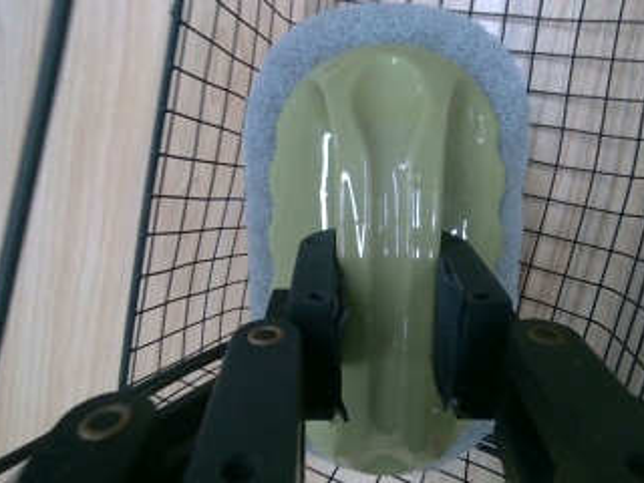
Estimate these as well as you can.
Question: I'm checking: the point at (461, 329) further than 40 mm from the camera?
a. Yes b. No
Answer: a

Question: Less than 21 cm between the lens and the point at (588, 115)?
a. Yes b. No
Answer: a

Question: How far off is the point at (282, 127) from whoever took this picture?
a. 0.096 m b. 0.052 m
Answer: a

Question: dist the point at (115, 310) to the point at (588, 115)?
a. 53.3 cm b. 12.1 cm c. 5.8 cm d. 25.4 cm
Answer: d

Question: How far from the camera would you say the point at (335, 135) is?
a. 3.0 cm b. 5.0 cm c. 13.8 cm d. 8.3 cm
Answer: d

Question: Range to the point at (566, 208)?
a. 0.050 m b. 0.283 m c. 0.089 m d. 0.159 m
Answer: d

